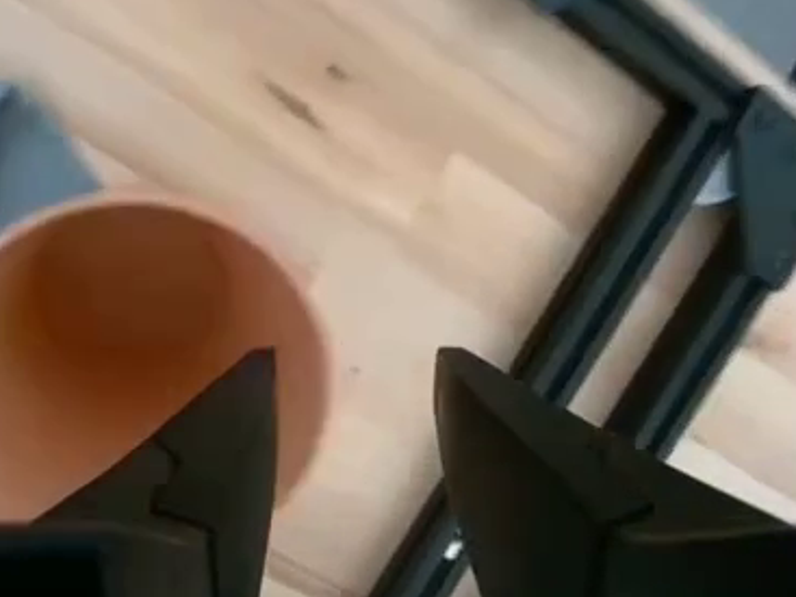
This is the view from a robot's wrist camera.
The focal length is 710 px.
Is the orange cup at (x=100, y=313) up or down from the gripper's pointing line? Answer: Shift down.
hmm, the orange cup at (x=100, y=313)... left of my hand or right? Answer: That's left.
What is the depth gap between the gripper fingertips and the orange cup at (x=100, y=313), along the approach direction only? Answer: The orange cup at (x=100, y=313): 12.8 cm.
